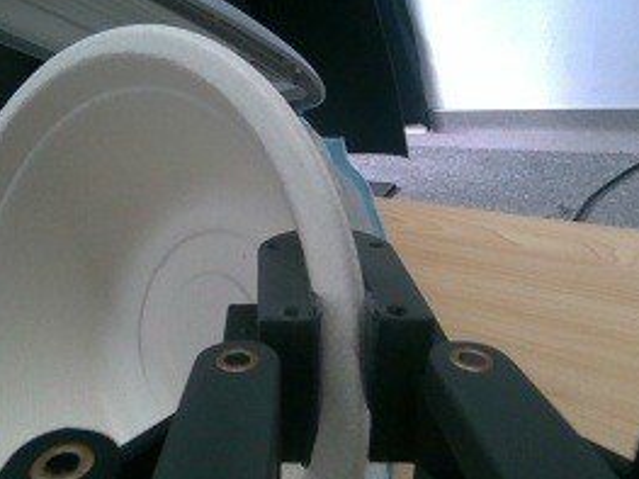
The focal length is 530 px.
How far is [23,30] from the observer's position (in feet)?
0.892

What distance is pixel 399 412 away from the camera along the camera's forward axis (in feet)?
0.262

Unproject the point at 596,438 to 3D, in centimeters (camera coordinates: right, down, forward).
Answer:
(18.0, 13.0, 35.7)

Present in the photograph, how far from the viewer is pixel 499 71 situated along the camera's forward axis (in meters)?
1.883

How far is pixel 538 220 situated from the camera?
551mm

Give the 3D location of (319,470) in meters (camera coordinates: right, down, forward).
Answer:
(0.000, 0.036, 0.082)

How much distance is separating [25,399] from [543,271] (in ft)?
1.439

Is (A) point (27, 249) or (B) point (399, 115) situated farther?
(B) point (399, 115)

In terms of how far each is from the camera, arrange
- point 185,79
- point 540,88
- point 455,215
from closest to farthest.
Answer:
point 185,79 < point 455,215 < point 540,88

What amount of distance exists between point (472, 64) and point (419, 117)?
0.306 meters

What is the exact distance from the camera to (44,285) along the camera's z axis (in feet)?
0.615

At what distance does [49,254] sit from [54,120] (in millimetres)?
50

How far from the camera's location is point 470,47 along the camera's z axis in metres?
1.887

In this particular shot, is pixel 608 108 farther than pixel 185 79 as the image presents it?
Yes

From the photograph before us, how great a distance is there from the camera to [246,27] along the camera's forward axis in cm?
20.2

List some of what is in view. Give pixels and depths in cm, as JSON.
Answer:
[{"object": "bowl", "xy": [112, 307], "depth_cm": 19.2}]

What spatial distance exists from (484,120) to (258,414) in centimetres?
209.1

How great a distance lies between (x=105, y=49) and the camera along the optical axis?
0.145 m
